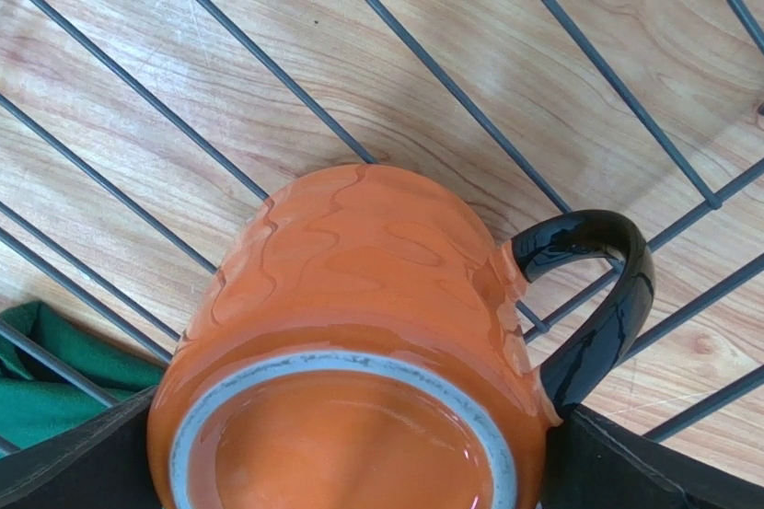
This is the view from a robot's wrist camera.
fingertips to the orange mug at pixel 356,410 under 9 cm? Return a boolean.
true
